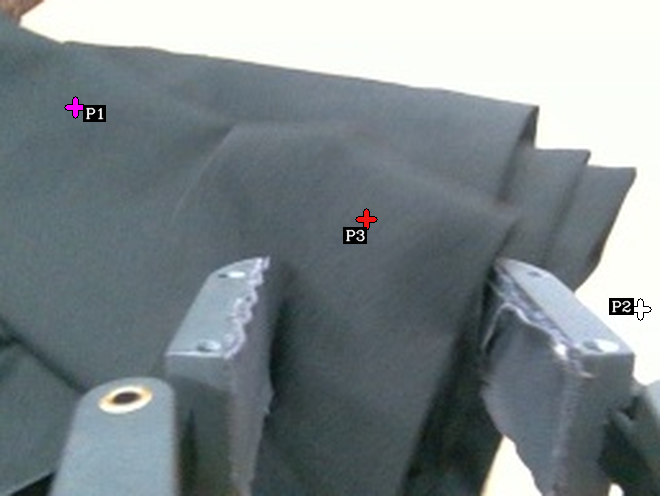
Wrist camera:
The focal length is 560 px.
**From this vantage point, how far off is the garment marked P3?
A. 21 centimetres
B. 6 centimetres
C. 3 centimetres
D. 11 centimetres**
D. 11 centimetres

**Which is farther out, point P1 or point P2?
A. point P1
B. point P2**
A. point P1

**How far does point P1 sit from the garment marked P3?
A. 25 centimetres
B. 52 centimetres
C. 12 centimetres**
C. 12 centimetres

